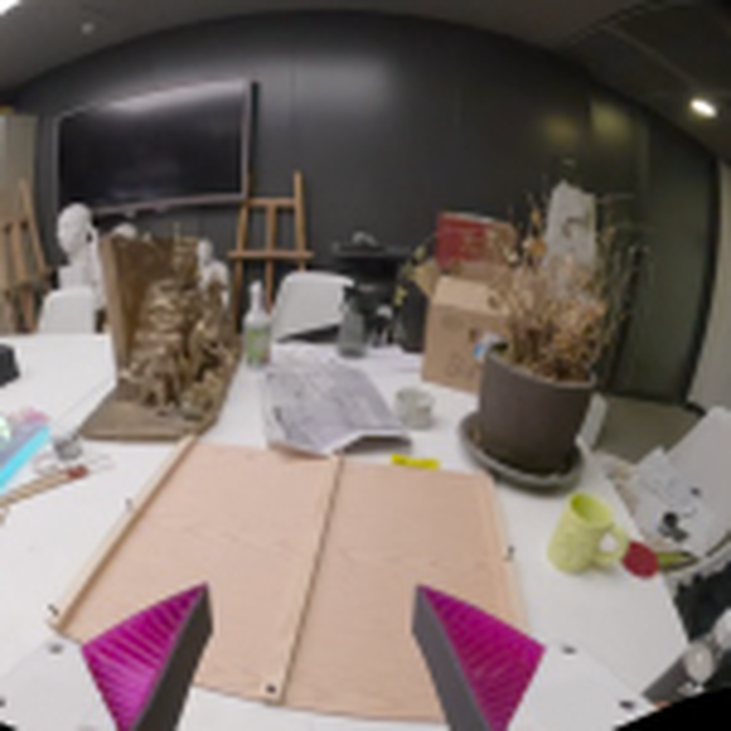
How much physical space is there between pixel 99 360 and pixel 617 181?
3473 mm

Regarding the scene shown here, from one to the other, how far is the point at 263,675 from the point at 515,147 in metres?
3.06

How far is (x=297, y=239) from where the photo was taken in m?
2.55

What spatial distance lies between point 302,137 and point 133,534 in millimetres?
2561

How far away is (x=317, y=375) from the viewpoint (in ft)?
3.48

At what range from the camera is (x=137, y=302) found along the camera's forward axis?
0.83 m

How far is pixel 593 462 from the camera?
2.681 feet

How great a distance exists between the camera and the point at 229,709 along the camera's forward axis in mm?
297

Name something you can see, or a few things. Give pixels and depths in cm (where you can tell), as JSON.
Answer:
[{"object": "flat brown cardboard sheet", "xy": [283, 559], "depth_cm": 50.4}, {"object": "white bench", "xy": [670, 622]}]

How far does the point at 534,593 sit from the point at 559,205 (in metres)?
2.27

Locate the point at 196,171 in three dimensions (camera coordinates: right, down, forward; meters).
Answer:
(-1.022, -1.283, 2.346)

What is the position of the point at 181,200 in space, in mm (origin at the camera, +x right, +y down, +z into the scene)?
(-1129, -1104, 2393)

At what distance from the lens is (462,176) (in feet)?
8.38

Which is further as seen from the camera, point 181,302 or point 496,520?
point 181,302

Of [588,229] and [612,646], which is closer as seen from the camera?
[612,646]

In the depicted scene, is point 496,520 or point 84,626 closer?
point 84,626

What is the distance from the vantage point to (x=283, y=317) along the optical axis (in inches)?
82.63

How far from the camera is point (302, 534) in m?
0.55
